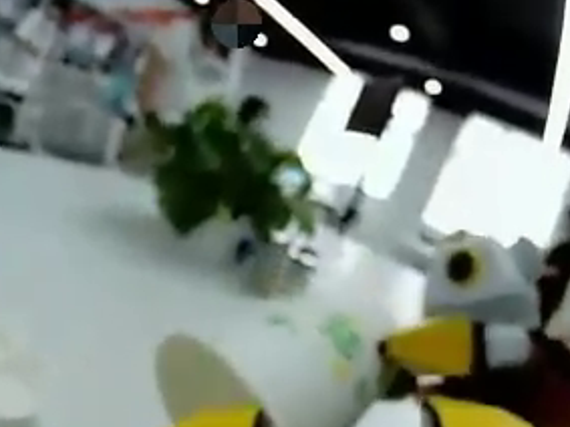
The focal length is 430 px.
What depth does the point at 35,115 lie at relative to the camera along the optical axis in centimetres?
222.6

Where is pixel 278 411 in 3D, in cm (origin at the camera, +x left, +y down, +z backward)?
(0.3, 5.6, -11.3)

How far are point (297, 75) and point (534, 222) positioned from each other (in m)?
4.054

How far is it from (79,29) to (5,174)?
4.742 metres

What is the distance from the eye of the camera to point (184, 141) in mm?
776

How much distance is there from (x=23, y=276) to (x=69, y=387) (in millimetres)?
217

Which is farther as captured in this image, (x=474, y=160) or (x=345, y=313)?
(x=474, y=160)

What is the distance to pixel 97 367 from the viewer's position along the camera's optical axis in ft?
1.321

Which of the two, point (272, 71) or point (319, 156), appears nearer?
point (319, 156)

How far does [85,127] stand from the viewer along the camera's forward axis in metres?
2.491

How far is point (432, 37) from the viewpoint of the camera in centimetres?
427.8

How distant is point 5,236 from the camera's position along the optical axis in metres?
0.564

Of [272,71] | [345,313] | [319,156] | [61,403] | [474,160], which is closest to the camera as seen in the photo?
[345,313]

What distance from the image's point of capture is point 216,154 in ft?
2.481

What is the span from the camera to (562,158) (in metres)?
4.588

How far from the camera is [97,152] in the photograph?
2564 mm

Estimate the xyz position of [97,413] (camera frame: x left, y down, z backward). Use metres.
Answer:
(0.177, 0.180, -0.336)

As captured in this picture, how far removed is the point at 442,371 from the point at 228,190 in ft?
2.140

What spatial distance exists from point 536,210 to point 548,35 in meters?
2.423

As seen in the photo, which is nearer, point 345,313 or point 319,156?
point 345,313

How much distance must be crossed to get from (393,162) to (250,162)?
517.5 cm

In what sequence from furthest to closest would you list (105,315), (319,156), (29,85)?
(319,156)
(29,85)
(105,315)

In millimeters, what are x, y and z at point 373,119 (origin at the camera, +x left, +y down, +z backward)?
(-464, -499, -2206)
